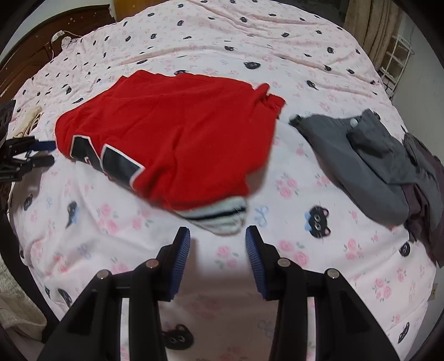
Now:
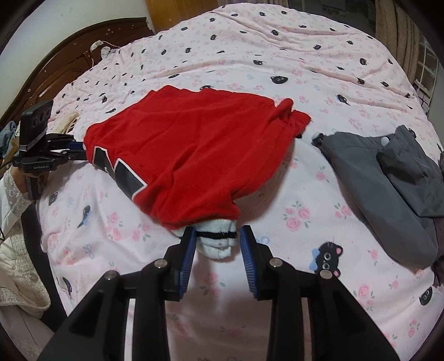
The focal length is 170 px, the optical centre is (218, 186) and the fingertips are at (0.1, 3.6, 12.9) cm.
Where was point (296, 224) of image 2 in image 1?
[288, 192]
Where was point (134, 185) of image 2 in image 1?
[129, 170]
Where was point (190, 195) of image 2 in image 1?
[199, 174]
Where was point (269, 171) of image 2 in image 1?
[266, 149]
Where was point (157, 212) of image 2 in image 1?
[164, 194]
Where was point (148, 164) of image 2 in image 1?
[140, 147]
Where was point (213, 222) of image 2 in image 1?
[226, 200]
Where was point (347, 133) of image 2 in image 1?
[322, 115]
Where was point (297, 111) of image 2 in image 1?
[273, 95]
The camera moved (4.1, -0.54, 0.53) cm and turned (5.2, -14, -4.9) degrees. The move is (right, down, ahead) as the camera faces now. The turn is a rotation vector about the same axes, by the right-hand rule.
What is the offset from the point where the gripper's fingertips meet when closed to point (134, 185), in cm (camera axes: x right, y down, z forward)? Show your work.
Same point in image 1: (129, 170)
Lens distortion: noticeable, but triangulation still works here
Corrected for the turn = (129, 170) rotated by (-5.2, 14, 4.9) degrees = (178, 181)
Parallax in x = 178 - 134 = 44 px
Pixels from centre = 178 - 218 = -40 px
Depth = (focal length * move right - pixels from centre * move ahead) / parallax = (170 * 4.1 - (-40) * 0.53) / 44 = (697 - (-21.2)) / 44 = 718.2 / 44 = 16.3 cm
Right of the camera ~ -8.9 cm
Down from the camera ~ 0.0 cm
From the fingertips = (right, down, depth) - fingertips = (-8.9, 0.0, 16.3) - (0.1, 3.6, 12.9) = (-9.0, -3.6, 3.4) cm
Between the fingers? no
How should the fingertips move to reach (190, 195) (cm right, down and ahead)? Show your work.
Same point in image 1: (199, 174)
Lens distortion: small
Corrected for the turn = (199, 174) rotated by (-5.2, 14, 4.9) degrees = (241, 190)
Parallax in x = 241 - 190 = 51 px
Pixels from centre = 241 - 218 = 23 px
Depth = (focal length * move right - pixels from centre * move ahead) / parallax = (170 * 4.1 - 23 * 0.53) / 51 = (697 - 12.19) / 51 = 684.81 / 51 = 13.4 cm
Right of the camera = (x - centre x) * depth / focal length = (190 - 218) * 13.4 / 170 = -2.2 cm
Down from the camera = (y - centre y) * depth / focal length = (195 - 186) * 13.4 / 170 = 0.7 cm
From the fingertips = (right, down, depth) - fingertips = (-2.2, 0.7, 13.4) - (0.1, 3.6, 12.9) = (-2.3, -2.9, 0.5) cm
Between the fingers? no
